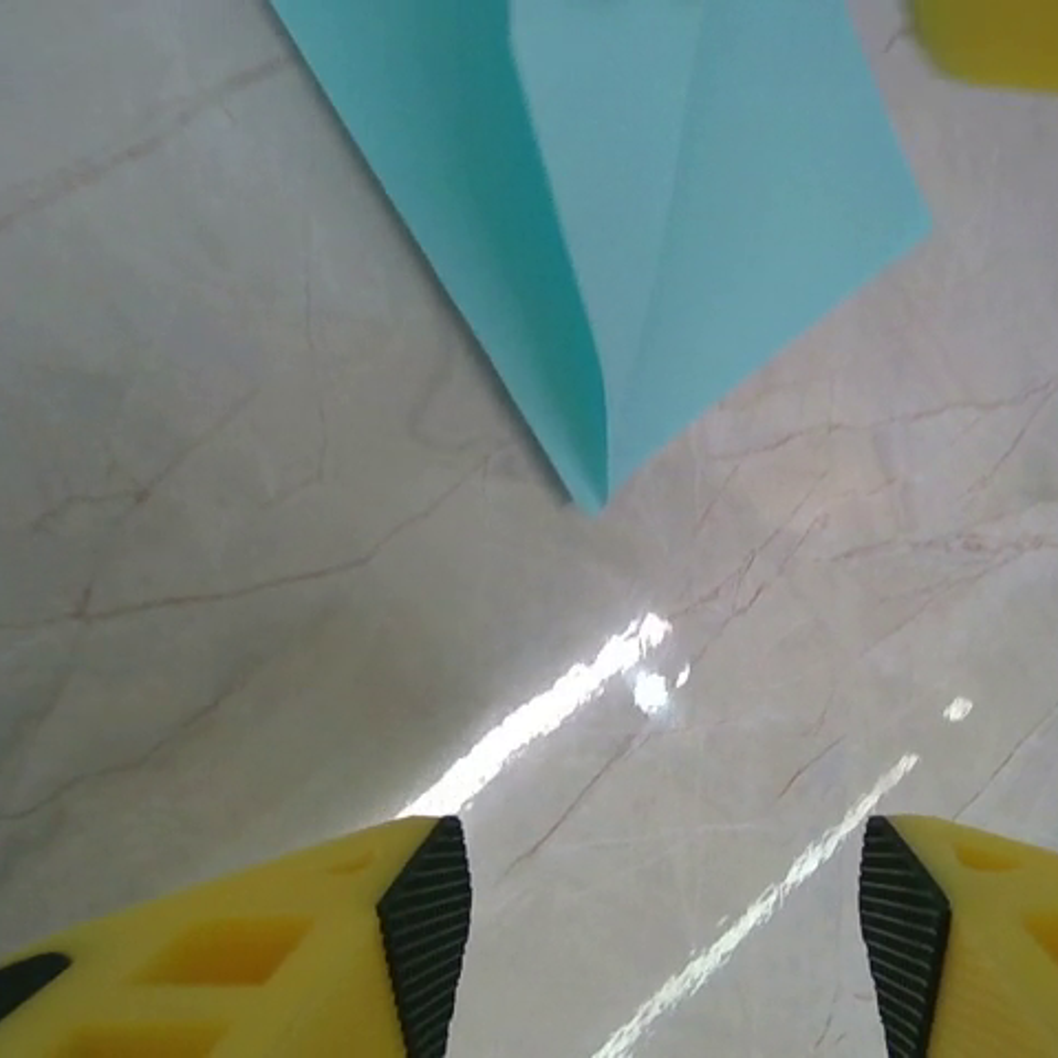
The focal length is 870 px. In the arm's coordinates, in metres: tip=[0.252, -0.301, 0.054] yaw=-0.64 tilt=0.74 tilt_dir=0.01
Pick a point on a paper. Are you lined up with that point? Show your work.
Paper: pixel (640, 188)
Where the gripper would land if it went straight down: (509, 775)
Gap right in the picture ≈ 0.021 m
Gap up in the picture ≈ 0.086 m
Picture right, in the arm's axes = (cos(yaw), sin(yaw)) = (cos(-0.64), sin(-0.64)) = (0.802, -0.597)
Picture up, in the arm's axes = (-sin(yaw), cos(yaw)) = (0.597, 0.802)
Move = gap right * picture right + gap up * picture up = 0.021 * (0.802, -0.597) + 0.086 * (0.597, 0.802) = (0.068, 0.056) m
New position = tip + move = (0.252, -0.301) + (0.068, 0.056) = (0.320, -0.245) m
Length of the move = sqrt(0.068^2 + 0.056^2) = 0.088 m
Lined up (within 0.02 m)? 0.088 >= 0.02, so no
